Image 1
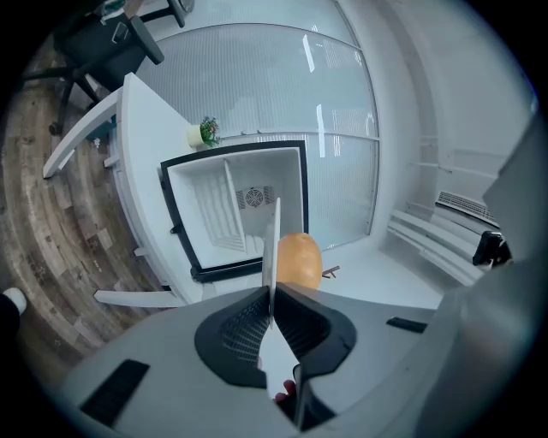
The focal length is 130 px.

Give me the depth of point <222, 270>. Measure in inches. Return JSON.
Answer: {"result_in": 17.1}
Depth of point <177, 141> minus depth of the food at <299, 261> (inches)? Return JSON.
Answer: {"result_in": 11.3}
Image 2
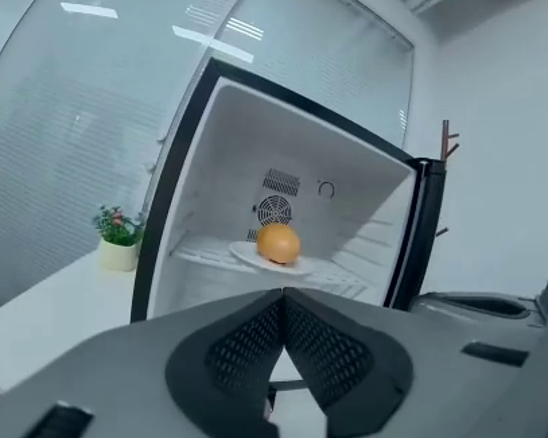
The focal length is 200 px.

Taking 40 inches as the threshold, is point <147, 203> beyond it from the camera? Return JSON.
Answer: {"result": false}
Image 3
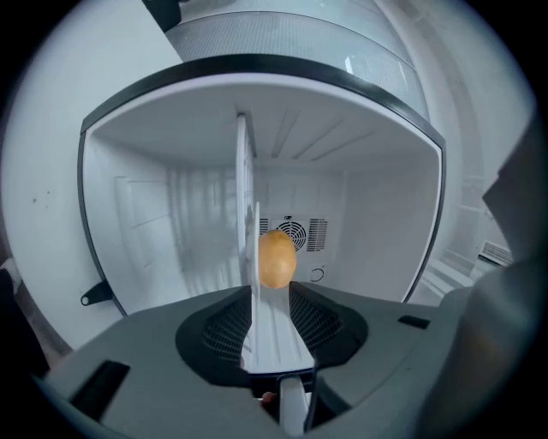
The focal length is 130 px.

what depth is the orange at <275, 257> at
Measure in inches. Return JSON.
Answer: {"result_in": 5.9}
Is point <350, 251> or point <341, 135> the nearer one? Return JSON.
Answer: {"result": "point <341, 135>"}
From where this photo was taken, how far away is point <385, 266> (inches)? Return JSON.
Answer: {"result_in": 6.7}
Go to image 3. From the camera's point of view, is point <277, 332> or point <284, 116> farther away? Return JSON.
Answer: {"result": "point <277, 332>"}
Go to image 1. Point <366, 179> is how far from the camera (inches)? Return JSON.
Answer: {"result_in": 43.0}
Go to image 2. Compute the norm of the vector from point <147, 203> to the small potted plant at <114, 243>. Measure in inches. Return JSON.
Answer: {"result_in": 7.0}
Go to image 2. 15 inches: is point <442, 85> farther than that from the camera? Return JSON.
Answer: {"result": true}
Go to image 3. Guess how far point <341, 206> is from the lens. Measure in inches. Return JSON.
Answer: {"result_in": 11.6}
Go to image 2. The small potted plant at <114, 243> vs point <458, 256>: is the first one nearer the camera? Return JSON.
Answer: {"result": true}
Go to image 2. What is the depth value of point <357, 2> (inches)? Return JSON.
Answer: {"result_in": 28.0}
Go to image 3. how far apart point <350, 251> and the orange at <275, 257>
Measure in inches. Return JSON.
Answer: {"result_in": 8.4}
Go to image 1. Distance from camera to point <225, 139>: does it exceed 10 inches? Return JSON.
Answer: {"result": true}
